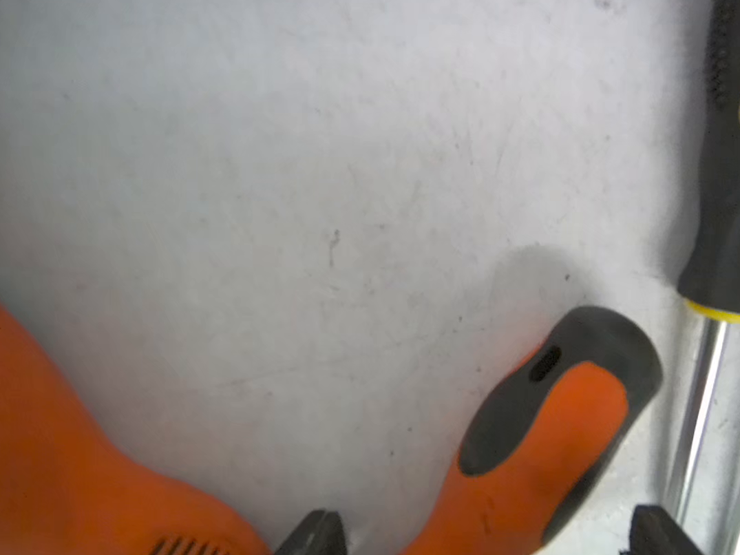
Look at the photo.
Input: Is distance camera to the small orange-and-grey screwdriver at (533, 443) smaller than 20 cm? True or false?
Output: true
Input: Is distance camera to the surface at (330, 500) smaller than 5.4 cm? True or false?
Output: false
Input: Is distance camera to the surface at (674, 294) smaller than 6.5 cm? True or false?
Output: false
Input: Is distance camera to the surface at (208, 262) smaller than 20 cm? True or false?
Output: true
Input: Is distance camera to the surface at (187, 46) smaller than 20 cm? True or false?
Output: true
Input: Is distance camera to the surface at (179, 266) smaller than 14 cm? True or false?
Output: true
